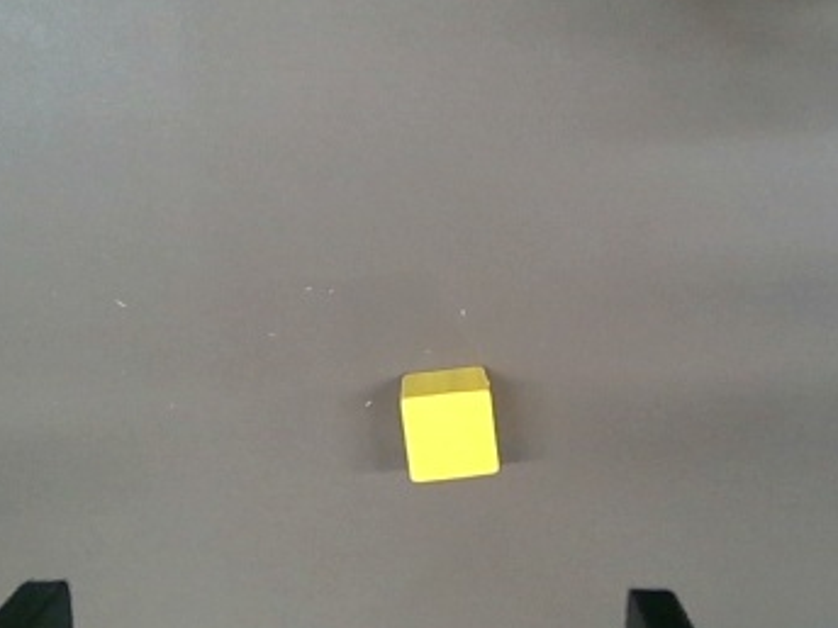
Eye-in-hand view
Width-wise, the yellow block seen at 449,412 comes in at 1.9 inches.
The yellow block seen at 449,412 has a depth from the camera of 20.2 inches.
